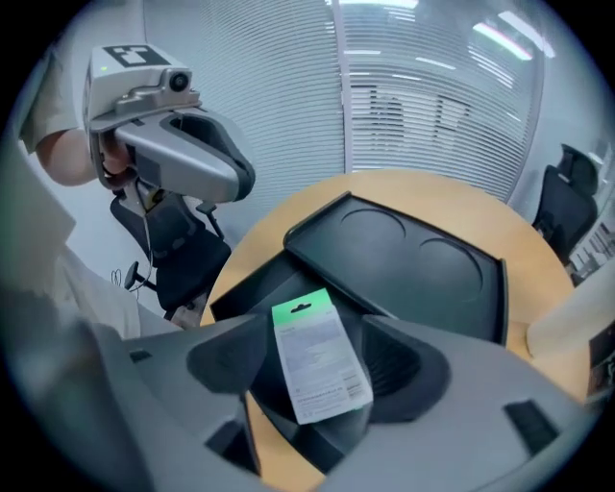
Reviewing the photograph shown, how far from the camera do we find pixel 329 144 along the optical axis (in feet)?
1.99

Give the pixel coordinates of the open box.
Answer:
(252,289)

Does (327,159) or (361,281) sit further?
(327,159)

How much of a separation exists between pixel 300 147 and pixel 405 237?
27.37 inches

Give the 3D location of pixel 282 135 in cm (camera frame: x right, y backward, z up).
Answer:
(-14.0, -60.4, 53.9)

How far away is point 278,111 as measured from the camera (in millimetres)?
524

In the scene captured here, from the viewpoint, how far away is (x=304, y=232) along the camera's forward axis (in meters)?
0.19

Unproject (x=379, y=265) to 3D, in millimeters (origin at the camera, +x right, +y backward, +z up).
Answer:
(73, -146, -22)

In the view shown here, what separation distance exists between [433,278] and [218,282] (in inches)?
12.67

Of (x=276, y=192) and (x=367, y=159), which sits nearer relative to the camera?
(x=367, y=159)

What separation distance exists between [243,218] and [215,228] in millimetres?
256

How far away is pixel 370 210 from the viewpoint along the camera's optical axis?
7.88 inches

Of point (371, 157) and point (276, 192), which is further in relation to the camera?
point (276, 192)

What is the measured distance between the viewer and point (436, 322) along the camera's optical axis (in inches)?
4.08

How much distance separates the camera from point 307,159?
67.5 cm

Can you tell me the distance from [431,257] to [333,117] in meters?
0.69

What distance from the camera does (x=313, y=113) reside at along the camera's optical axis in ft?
1.69

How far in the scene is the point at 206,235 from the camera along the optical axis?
2.943ft
